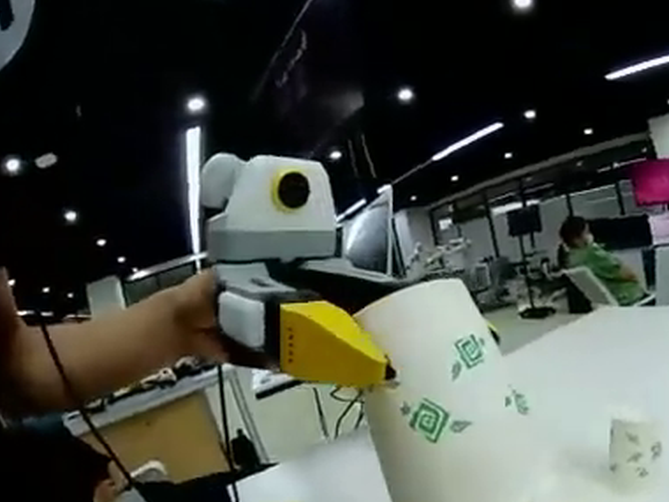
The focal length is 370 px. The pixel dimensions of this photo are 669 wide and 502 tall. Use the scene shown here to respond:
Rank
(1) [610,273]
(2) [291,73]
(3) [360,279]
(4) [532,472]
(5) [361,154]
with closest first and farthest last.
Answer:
(4) [532,472] → (3) [360,279] → (2) [291,73] → (5) [361,154] → (1) [610,273]

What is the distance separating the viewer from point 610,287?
1648 mm

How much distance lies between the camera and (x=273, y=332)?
0.488 ft

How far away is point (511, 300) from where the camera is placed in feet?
15.816

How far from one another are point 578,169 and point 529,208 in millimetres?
1421

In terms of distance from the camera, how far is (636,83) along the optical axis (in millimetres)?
2987

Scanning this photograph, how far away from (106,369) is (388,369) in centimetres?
26.1

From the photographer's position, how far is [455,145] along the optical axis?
4655 millimetres

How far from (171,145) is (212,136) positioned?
0.401m

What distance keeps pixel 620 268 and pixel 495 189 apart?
401.5 centimetres

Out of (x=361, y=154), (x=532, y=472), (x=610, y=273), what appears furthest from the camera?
(x=610, y=273)

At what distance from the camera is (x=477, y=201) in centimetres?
546.5

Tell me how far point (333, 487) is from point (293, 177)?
42.3cm

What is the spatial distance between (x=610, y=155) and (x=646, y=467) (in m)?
5.595

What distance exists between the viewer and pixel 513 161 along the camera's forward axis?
17.049 ft

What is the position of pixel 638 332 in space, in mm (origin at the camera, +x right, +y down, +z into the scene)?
(723, 163, 659)

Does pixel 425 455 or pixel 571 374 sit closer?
pixel 425 455

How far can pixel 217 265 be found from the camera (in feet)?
0.700

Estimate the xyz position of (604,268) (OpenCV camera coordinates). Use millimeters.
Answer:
(1486, 30, 1679)

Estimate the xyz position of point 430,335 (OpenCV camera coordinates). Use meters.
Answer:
(0.031, 0.028, 0.116)

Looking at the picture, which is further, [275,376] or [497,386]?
[275,376]

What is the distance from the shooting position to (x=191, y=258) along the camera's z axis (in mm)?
6091

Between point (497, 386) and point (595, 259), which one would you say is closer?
point (497, 386)
